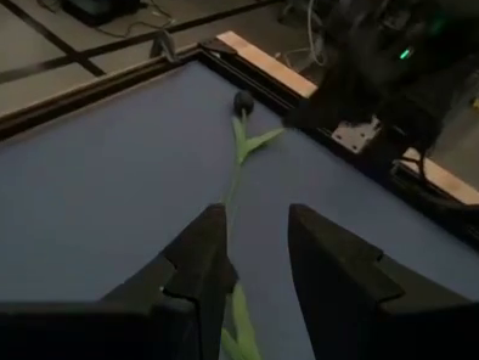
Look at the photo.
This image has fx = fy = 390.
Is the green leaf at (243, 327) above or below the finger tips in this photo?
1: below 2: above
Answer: 1
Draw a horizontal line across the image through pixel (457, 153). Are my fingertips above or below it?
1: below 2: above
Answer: 1
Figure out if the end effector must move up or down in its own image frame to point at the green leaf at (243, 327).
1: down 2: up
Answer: 1
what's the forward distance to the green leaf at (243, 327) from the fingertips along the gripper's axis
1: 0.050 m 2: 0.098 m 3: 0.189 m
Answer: 3
